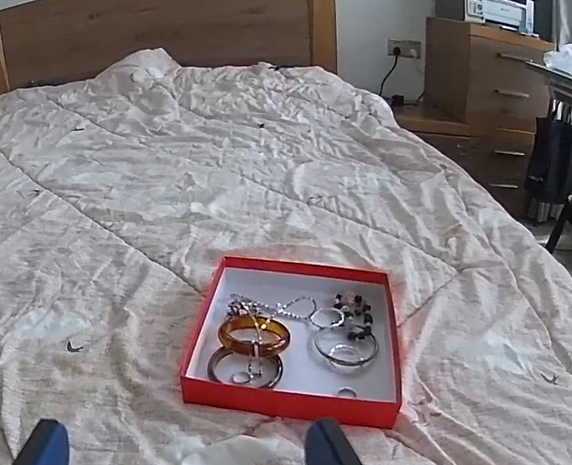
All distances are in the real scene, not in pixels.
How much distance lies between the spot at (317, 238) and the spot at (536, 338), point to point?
~324 mm
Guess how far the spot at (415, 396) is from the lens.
~415 mm
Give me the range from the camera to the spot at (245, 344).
~435 mm
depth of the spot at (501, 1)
~1631 mm
